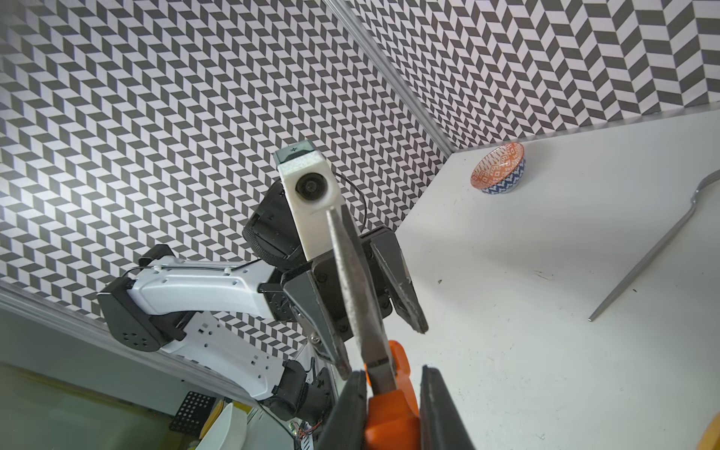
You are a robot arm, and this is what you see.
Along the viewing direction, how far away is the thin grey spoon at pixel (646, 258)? Approximately 28.6 cm.
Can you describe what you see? My gripper is holding an orange-handled metal tool over a white table with another robot arm, a patterned bowl and a metal utensil in view.
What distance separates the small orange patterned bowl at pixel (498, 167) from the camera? Approximately 56.3 cm.
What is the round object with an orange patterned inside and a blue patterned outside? A small bowl
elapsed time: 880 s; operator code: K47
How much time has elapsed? 880 s
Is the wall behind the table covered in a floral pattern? No, the wall is covered in a geometric zigzag pattern of blocks.
